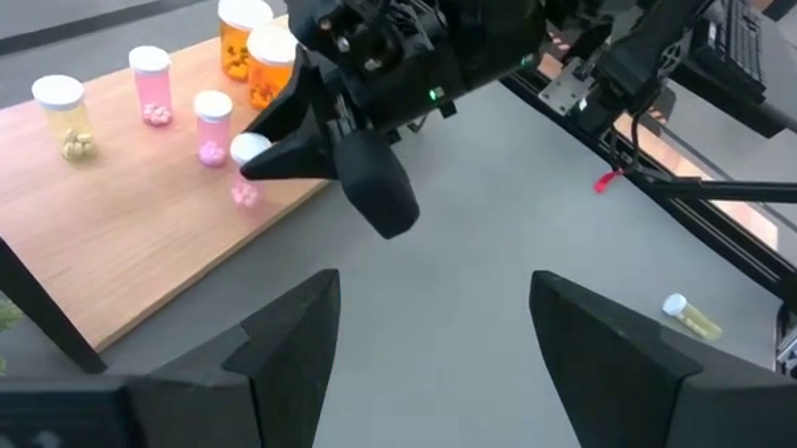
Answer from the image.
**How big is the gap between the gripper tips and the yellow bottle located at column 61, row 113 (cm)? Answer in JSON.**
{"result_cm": 29.9}

